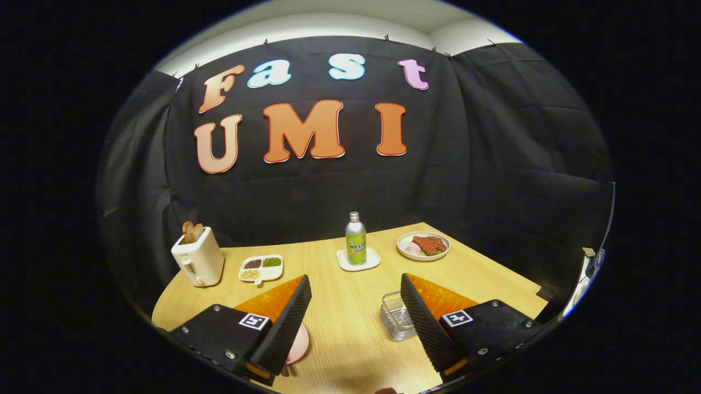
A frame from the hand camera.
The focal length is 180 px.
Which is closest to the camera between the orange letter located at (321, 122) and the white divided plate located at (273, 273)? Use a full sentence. The orange letter located at (321, 122) and the white divided plate located at (273, 273) differ in depth, and the closer of them is the white divided plate.
